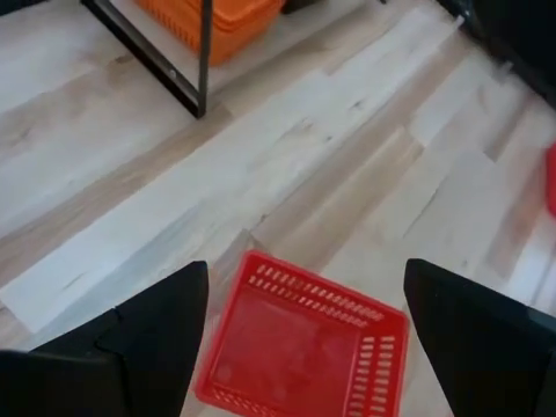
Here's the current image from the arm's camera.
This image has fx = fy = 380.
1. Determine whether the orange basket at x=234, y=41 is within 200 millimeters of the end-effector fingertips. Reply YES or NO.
NO
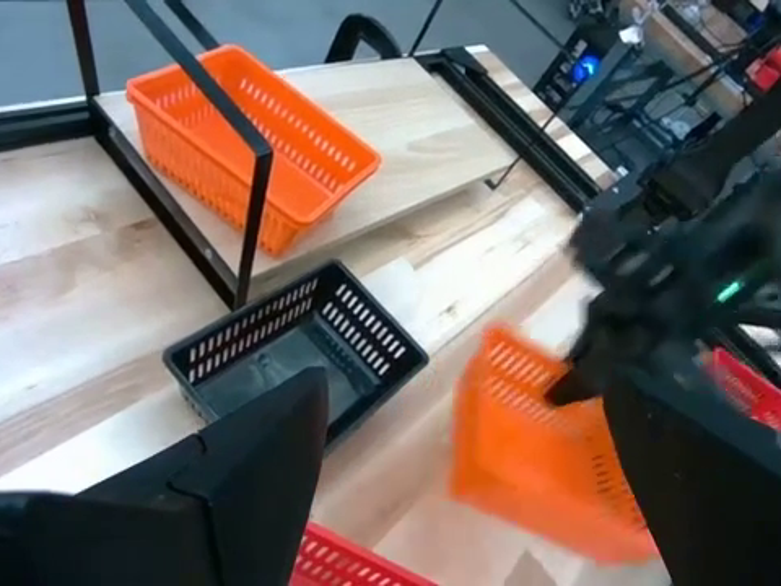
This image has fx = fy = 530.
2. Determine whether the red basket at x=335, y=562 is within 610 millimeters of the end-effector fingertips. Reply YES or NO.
YES
